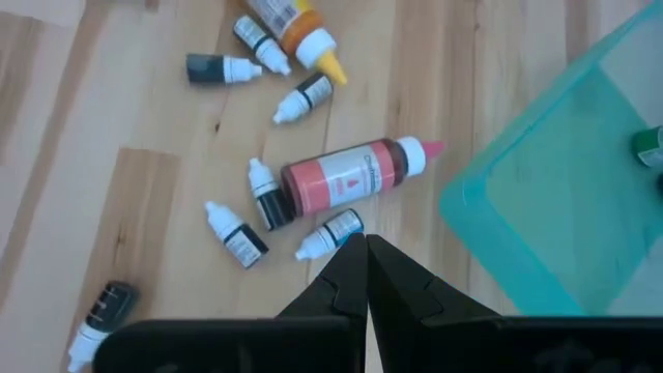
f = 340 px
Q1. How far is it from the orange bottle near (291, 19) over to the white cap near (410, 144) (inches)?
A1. 4.6 in

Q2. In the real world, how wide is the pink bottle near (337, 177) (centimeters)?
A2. 3.2 cm

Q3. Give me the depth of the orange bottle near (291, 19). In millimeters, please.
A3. 226 mm

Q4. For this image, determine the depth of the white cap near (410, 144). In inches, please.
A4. 9.1 in

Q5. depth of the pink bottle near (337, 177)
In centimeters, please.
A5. 21.0 cm

